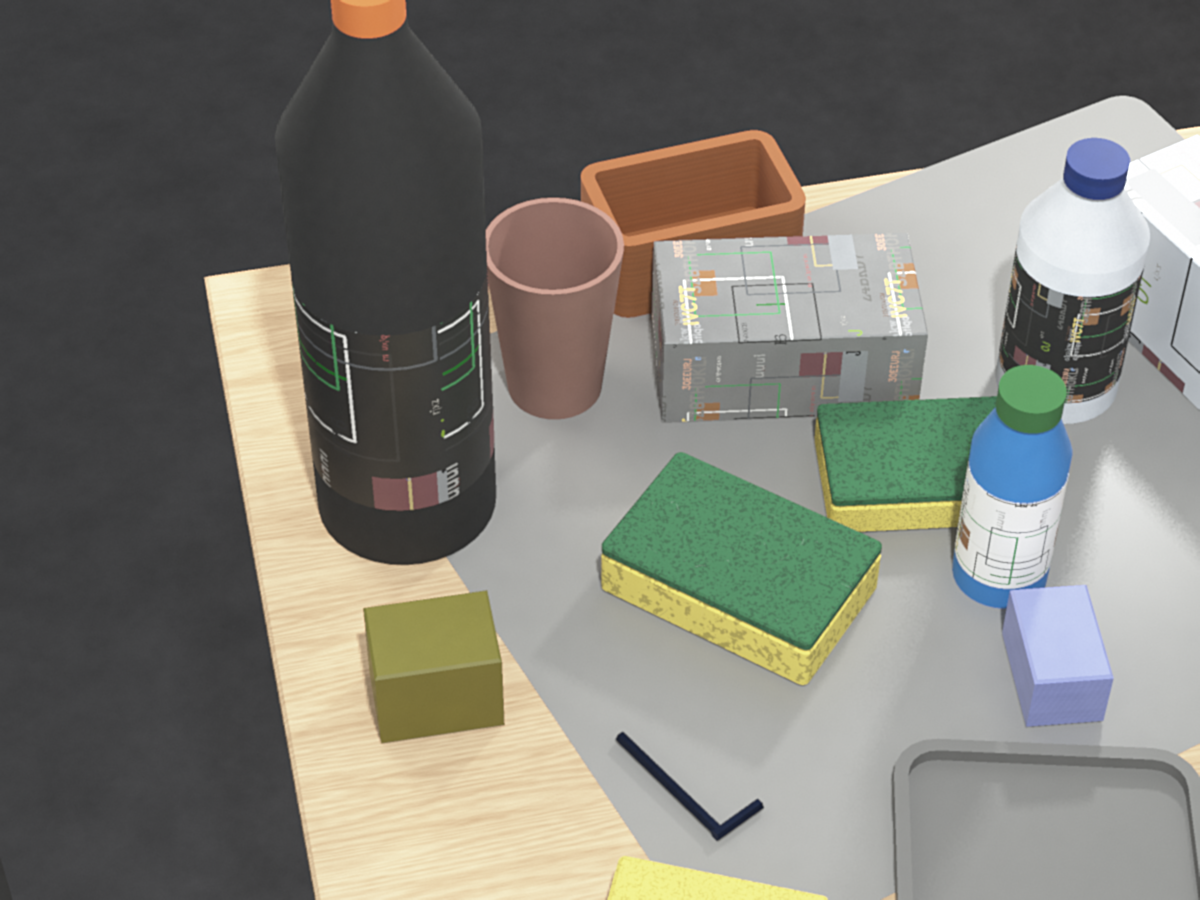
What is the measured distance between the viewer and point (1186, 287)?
4.192 feet

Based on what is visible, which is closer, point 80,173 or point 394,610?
point 394,610

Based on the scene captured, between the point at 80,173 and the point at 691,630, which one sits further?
the point at 80,173

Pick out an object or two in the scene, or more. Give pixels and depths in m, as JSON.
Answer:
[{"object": "sponge", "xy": [741, 567], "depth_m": 1.195}, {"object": "hex key", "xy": [685, 797], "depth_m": 1.140}]

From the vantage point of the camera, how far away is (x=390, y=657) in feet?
3.733

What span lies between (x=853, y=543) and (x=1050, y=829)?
16.4cm

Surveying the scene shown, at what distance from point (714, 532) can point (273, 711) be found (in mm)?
1042

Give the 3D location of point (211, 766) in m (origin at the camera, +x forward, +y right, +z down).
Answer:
(2.142, -0.323, 0.263)

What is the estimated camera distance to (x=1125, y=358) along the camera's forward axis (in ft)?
4.378

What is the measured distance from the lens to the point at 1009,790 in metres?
1.145

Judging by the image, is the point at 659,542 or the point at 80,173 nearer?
the point at 659,542

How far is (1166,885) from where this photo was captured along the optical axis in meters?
1.112

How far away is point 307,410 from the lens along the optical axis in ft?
3.949

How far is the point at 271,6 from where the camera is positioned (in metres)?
2.840

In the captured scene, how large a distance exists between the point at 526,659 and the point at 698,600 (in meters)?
0.085

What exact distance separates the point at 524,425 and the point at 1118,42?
1.672 m

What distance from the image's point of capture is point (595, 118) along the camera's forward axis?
2711 millimetres

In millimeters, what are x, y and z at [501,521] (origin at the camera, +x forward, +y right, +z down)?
(1257, -48, 35)
